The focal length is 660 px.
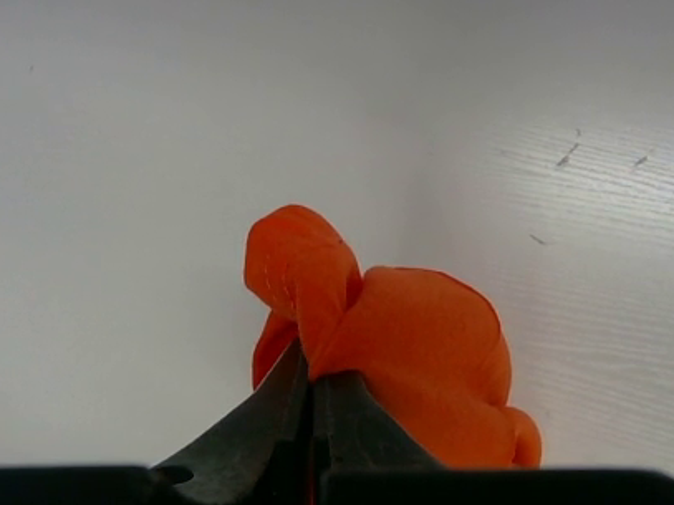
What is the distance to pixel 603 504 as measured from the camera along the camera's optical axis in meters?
0.032

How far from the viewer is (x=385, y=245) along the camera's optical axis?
0.435 metres

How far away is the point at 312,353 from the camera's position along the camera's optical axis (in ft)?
0.416

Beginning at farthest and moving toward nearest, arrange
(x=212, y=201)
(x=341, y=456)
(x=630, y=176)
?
(x=212, y=201) → (x=630, y=176) → (x=341, y=456)

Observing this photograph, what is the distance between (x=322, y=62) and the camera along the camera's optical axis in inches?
17.66

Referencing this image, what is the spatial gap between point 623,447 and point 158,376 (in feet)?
1.034

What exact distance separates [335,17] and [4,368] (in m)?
0.359

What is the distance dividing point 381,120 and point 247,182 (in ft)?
0.336

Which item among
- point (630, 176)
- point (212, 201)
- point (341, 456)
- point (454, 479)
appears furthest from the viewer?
point (212, 201)

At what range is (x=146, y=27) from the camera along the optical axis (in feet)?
1.572

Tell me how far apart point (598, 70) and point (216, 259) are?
0.922 ft

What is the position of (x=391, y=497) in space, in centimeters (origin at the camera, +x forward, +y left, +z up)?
(3.3, -0.3, -1.2)

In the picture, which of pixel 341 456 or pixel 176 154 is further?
pixel 176 154

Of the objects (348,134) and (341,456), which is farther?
(348,134)

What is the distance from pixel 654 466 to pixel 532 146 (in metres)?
0.211

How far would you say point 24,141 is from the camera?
50.0 centimetres

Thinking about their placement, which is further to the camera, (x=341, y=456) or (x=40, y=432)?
(x=40, y=432)

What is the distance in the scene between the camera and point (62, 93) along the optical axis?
1.619 feet

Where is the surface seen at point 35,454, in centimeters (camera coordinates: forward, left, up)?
(49.1, 22.8, -15.3)

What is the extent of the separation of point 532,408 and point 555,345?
43 millimetres

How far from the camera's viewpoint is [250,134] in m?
0.459

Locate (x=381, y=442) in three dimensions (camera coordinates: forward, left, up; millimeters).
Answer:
(86, -6, -25)

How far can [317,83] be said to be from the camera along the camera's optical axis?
0.449 m
